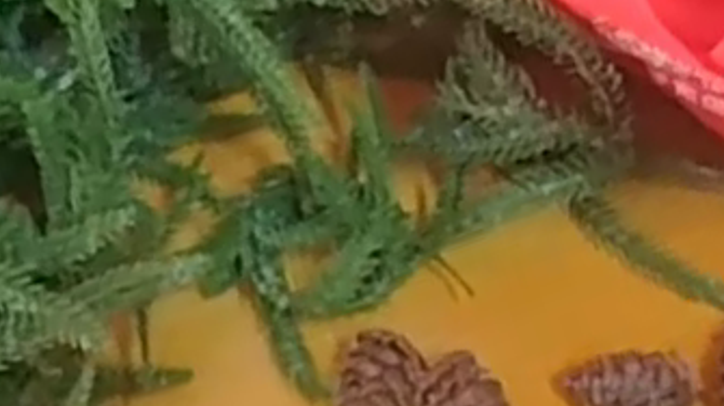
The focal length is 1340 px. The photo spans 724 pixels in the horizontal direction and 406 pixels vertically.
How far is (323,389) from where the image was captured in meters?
0.402

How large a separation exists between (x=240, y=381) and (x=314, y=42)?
12.4cm

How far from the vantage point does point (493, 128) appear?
1.288 feet

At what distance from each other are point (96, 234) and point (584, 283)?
158mm

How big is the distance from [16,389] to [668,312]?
195 mm

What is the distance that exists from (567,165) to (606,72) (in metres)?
0.031

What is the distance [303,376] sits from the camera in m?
0.402

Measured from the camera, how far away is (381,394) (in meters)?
0.385

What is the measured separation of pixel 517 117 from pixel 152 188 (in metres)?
0.127

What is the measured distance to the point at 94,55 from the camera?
377mm

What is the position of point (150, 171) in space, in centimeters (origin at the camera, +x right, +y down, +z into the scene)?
(-7.0, -1.0, 44.0)

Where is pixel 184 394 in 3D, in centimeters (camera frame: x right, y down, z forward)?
(-5.3, 5.7, 40.5)

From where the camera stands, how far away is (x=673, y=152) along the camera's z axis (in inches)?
16.75

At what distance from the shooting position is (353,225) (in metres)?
0.395

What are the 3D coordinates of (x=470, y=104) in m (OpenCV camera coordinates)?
(0.032, -0.029, 0.393)

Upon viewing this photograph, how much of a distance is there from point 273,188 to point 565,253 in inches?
3.76

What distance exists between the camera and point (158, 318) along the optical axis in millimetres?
422

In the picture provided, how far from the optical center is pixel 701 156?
1.399ft
